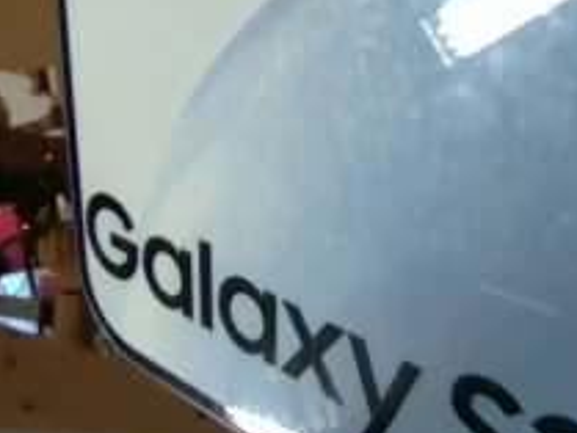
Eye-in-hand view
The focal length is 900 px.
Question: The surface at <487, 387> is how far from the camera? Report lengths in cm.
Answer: 6.0 centimeters

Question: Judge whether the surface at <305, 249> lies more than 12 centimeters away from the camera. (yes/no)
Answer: no

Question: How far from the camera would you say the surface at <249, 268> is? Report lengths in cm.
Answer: 7.4 centimeters

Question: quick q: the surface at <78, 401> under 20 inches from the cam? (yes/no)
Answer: yes

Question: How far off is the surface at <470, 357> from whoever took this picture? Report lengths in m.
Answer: 0.061 meters

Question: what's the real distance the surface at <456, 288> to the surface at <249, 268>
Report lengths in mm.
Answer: 20 millimeters

